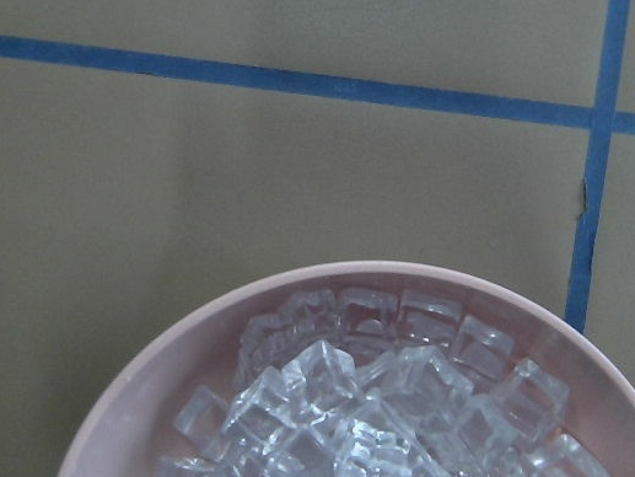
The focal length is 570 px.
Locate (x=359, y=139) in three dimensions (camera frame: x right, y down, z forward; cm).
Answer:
(2.0, -4.6, 26.6)

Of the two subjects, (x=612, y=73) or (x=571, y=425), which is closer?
(x=571, y=425)

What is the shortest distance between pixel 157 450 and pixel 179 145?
13.4cm

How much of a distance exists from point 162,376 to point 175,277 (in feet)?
0.250

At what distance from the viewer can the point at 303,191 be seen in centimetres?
26.7

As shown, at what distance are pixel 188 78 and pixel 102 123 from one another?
45mm

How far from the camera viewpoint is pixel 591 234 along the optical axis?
267 mm

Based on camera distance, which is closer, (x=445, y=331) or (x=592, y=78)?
(x=445, y=331)

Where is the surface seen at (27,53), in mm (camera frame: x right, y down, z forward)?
(-135, -86, 265)

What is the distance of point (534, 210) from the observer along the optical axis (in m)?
0.266

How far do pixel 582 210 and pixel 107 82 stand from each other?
23.1 cm

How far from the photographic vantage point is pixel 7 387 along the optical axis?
0.891 feet

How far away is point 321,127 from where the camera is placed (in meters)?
0.265

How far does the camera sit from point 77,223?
0.268 meters

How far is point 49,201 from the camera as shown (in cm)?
26.8

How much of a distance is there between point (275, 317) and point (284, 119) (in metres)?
0.097

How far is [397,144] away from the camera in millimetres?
265

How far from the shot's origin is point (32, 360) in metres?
0.271

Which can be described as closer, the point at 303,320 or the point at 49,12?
the point at 303,320

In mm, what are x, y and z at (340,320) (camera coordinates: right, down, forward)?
(9, 32, 220)

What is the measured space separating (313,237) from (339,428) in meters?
0.091
